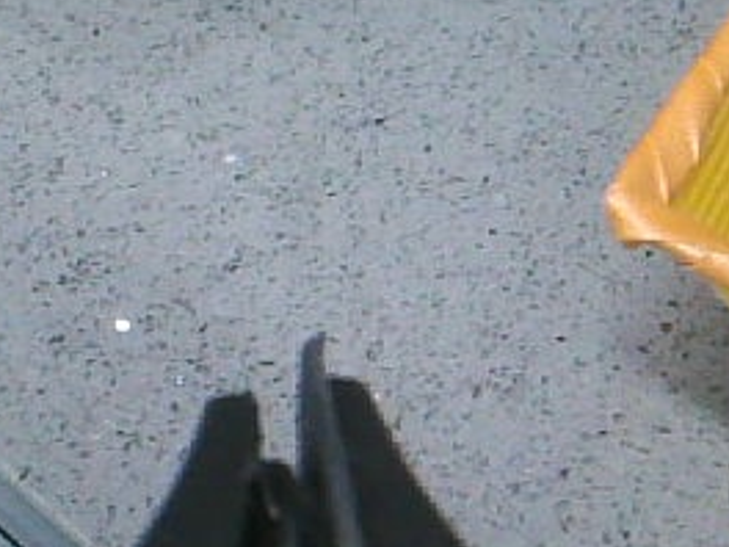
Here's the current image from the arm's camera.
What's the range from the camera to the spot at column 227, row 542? 8.9cm
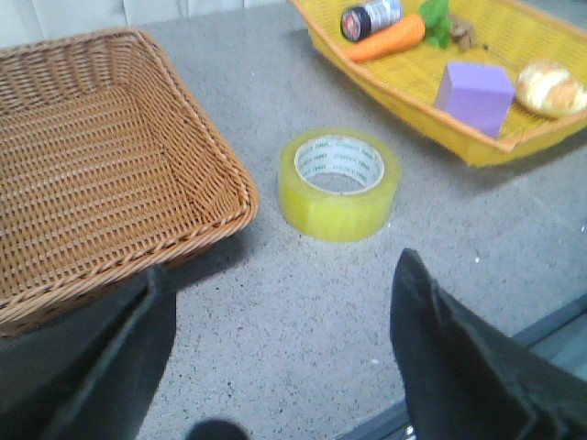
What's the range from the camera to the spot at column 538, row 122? 51.8cm
